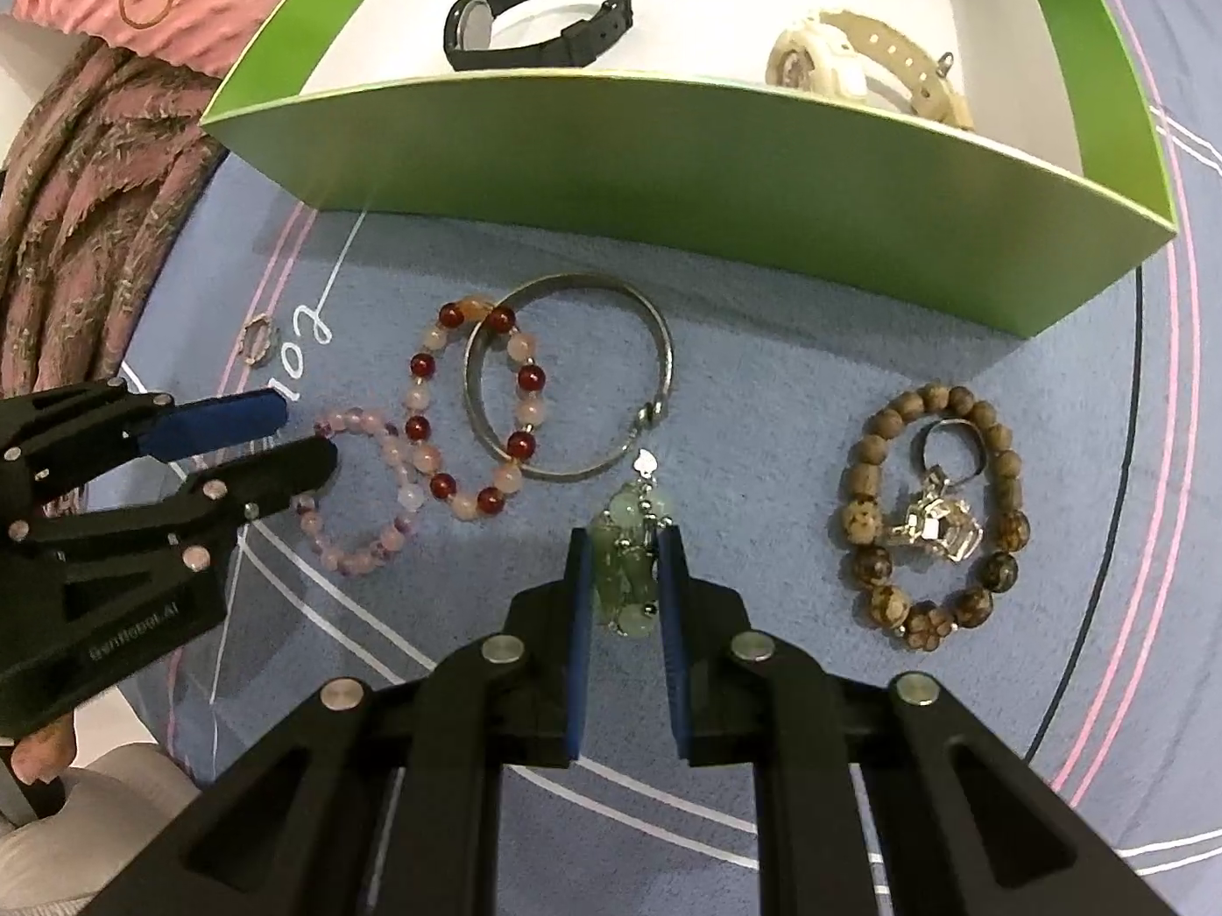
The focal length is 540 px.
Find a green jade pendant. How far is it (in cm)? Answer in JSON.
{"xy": [625, 531], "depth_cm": 12.8}
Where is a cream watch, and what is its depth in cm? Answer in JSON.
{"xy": [824, 52], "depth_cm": 11.3}
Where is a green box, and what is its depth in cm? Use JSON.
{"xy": [971, 226], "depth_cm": 9.5}
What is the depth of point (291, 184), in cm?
16.7
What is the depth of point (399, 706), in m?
0.07
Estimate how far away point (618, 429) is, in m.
0.15
